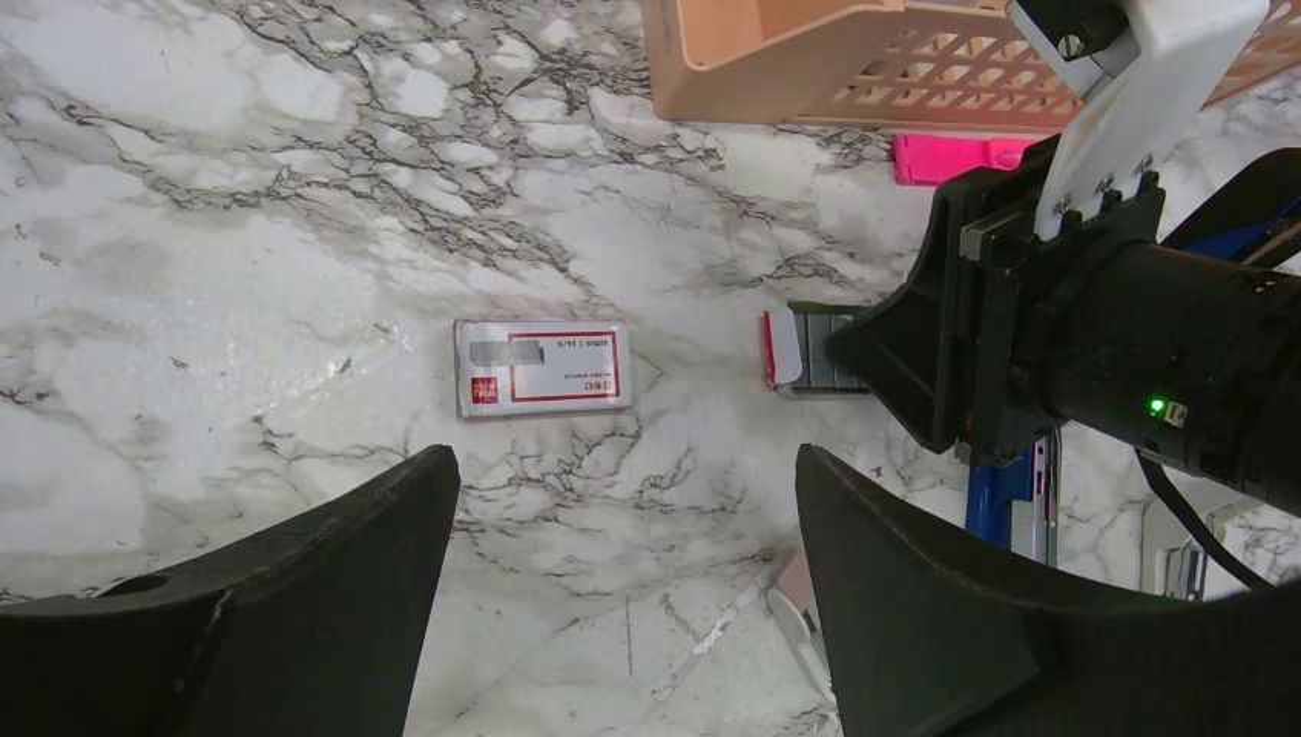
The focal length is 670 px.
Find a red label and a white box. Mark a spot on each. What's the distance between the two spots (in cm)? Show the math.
Red label: pixel (480, 384), depth ≈ 25.3 cm
White box: pixel (539, 367), depth ≈ 26.1 cm
Gap across the image ≈ 2.2 cm
Depth gap = 26.1 - 25.3 = 0.8 cm
Total distance = sqrt(gap across the image^2 + depth gap^2) = sqrt(2.2^2 + 0.8^2) = 2.3 cm
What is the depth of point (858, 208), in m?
0.33
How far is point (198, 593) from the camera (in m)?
0.07
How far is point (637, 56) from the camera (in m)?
0.31
